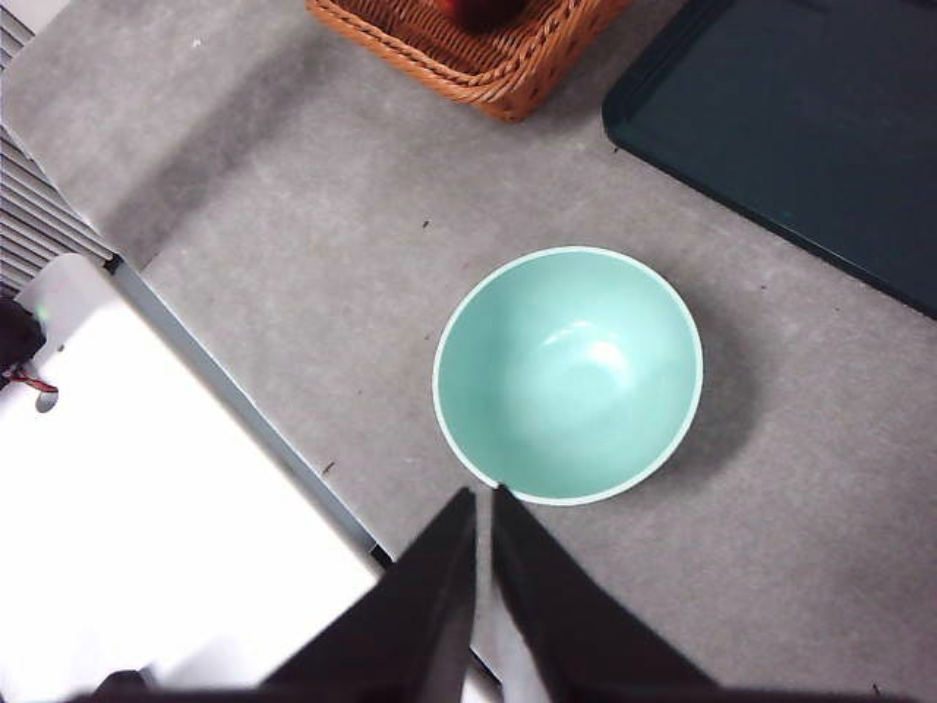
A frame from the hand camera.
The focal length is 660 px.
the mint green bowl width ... 0.128 meters
